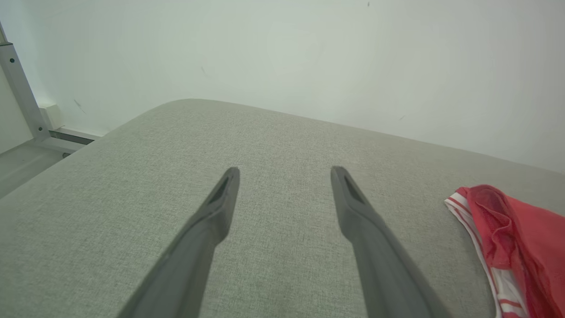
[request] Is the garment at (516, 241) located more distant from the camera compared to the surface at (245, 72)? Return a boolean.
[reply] False
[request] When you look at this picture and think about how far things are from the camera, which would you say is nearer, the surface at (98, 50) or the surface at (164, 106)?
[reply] The surface at (164, 106)
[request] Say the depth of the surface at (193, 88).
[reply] 66.7 centimetres
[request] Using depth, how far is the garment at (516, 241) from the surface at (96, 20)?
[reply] 96.2 centimetres
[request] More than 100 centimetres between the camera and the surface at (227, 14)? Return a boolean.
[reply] False
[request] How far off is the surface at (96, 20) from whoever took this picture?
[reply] 60.0 centimetres
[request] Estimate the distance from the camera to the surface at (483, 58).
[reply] 53.8 centimetres
